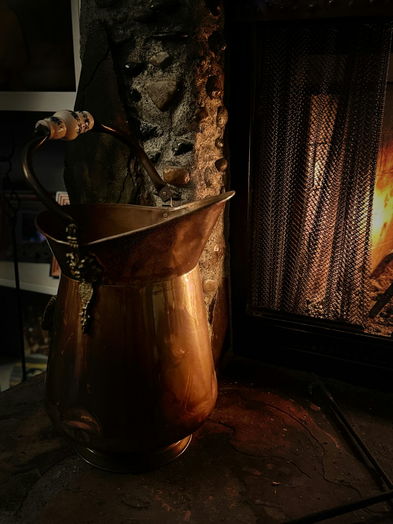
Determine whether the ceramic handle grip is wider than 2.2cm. yep
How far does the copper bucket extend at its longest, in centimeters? 42.8
